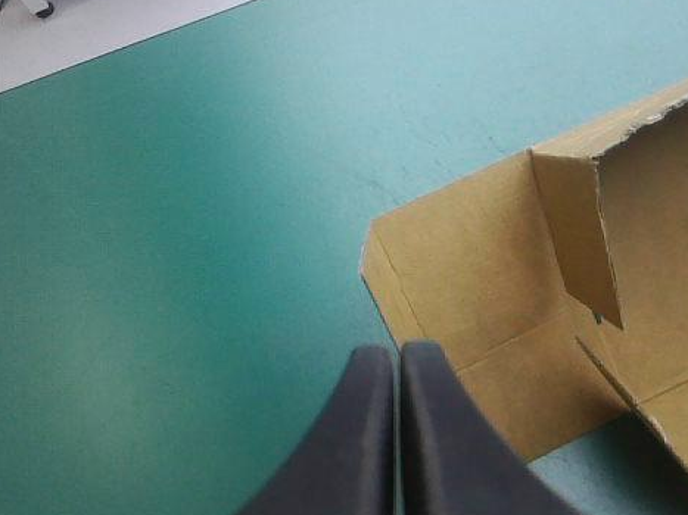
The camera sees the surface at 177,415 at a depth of 51.2 cm.
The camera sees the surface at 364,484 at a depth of 8.0 cm.
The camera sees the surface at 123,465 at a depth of 50.4 cm.
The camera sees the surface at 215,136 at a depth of 62.1 cm.
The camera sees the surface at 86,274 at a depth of 57.9 cm.
